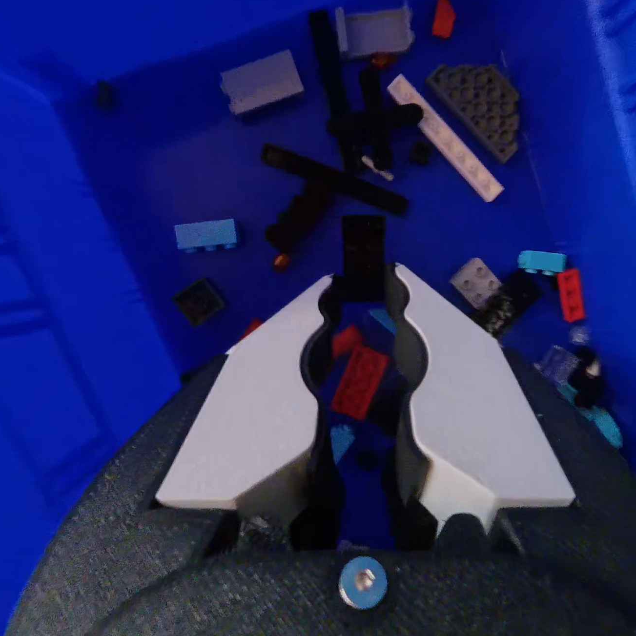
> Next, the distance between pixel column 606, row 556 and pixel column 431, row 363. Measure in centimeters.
roughly 4.6 cm
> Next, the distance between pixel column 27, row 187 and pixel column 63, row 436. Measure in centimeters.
roughly 8.3 cm
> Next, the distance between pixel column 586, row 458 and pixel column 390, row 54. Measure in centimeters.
roughly 16.4 cm
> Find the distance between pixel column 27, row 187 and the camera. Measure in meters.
roughly 0.143 m
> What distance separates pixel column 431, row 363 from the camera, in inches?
roughly 3.5 in
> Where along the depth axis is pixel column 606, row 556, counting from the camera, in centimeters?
roughly 5.2 cm
